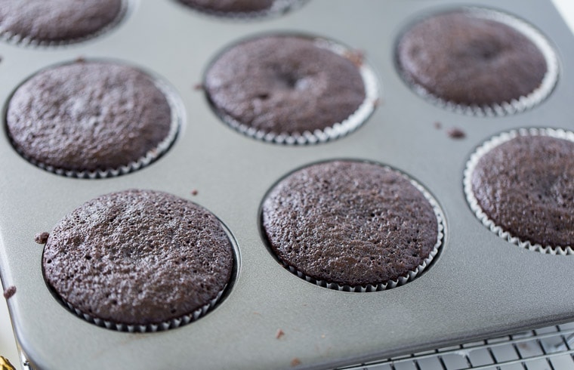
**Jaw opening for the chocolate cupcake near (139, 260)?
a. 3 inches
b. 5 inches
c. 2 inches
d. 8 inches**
a

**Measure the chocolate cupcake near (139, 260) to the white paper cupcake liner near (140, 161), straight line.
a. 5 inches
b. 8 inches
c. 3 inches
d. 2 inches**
d

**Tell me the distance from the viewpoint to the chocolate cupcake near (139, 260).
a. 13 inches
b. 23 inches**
a

